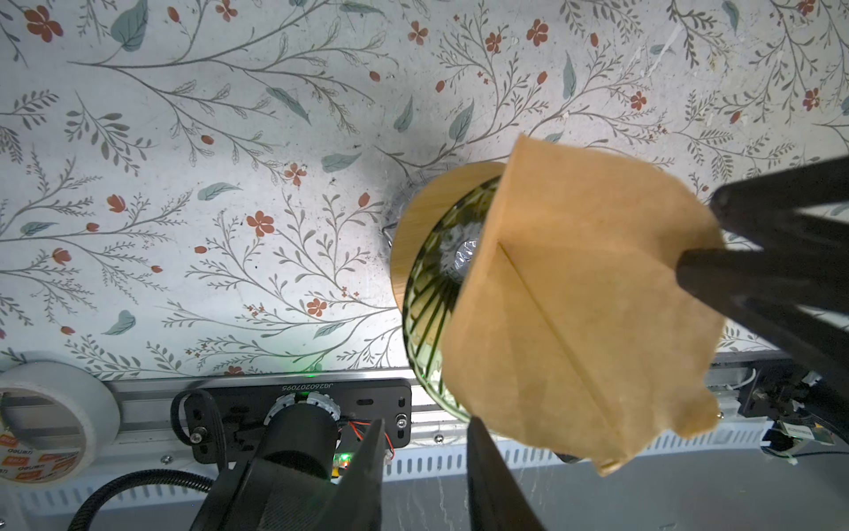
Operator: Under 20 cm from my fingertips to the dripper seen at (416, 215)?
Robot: Yes
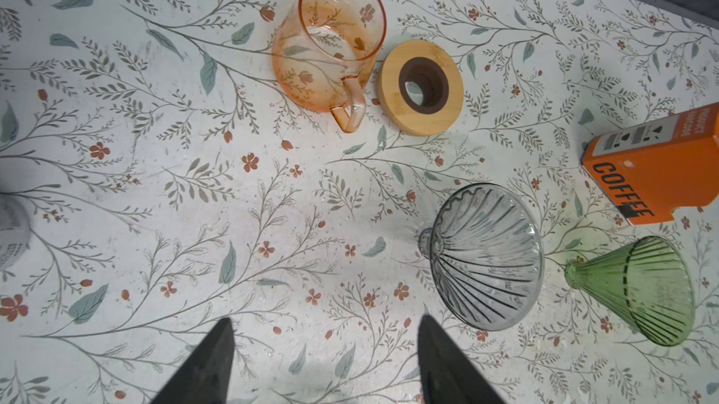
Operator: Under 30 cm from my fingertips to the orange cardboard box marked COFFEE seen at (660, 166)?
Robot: No
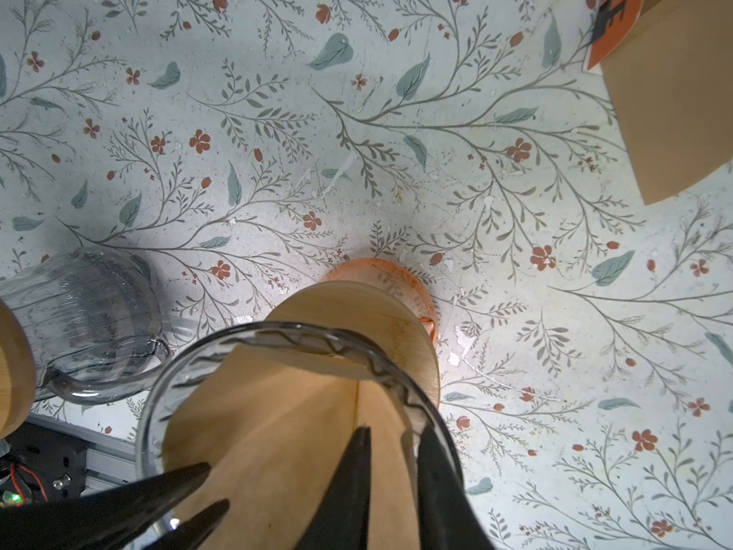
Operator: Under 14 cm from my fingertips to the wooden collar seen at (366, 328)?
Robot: Yes
